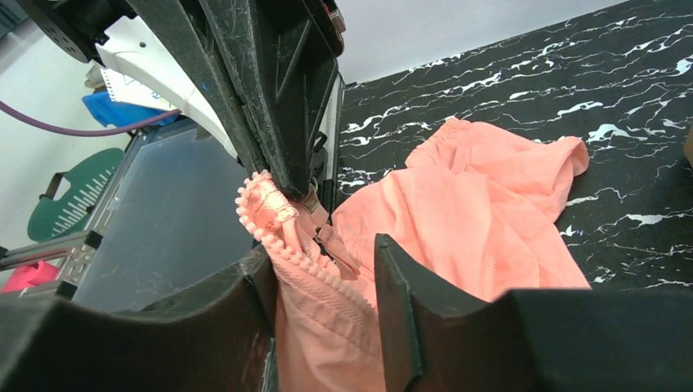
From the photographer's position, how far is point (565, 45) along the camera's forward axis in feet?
1.765

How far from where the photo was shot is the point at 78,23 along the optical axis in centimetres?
38.3

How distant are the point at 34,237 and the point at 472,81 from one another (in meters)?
1.265

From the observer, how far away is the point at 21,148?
1884mm

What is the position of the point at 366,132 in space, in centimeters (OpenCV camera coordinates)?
(3.2, -11.2, 59.2)

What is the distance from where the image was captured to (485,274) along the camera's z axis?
0.290 m

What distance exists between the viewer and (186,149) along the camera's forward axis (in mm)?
785

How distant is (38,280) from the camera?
676 millimetres

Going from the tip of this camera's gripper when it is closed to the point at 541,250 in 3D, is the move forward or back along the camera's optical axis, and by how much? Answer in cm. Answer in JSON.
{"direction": "forward", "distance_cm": 20.7}

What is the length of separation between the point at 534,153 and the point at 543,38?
29.1 cm

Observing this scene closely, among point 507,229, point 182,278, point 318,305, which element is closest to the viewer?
point 318,305

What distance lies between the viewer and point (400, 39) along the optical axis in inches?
26.43

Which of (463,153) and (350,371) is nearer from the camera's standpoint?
(350,371)

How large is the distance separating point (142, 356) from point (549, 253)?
0.385 m

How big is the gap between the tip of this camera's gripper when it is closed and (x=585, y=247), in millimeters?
329

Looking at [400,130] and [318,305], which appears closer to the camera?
[318,305]

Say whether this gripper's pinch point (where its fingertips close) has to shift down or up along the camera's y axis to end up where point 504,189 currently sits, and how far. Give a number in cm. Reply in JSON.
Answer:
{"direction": "up", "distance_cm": 2.8}

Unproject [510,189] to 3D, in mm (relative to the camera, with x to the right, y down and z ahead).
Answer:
(183, -12, 396)

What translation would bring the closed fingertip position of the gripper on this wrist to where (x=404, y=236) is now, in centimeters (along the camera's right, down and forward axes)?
(6.8, 2.1, 22.1)

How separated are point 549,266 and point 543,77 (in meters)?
0.316

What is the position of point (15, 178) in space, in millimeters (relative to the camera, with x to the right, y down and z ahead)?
(-1734, -110, 1830)

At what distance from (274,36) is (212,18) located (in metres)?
0.029

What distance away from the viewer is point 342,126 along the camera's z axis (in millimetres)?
627

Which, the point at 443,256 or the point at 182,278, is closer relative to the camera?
the point at 443,256

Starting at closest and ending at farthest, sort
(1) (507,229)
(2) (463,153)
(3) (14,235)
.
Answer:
1. (1) (507,229)
2. (2) (463,153)
3. (3) (14,235)

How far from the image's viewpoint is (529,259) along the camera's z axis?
1.103 feet

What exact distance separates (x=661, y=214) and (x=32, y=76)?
2789 mm
